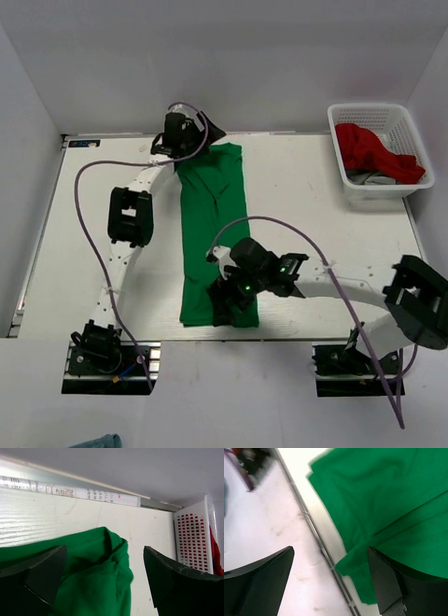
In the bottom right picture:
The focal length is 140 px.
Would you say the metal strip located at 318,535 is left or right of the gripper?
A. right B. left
B

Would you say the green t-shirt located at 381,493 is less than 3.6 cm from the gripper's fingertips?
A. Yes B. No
B

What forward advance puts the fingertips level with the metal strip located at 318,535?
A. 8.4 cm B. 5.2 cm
B

